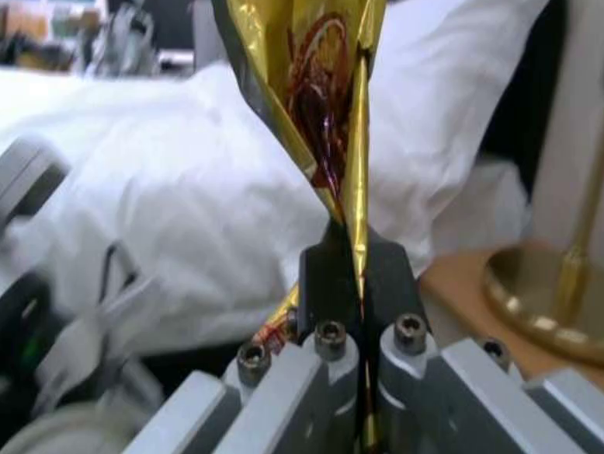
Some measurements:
Please tell me the depth of the surface at x=163, y=264 as seen from the camera. Measure in centimetres. 55.5 cm
Measure the surface at x=115, y=235 to the surface at x=163, y=264, straight line. Measure in centimetres. 7.1 cm
Less than 40 cm from the camera: is that where the surface at x=460, y=106 is? no
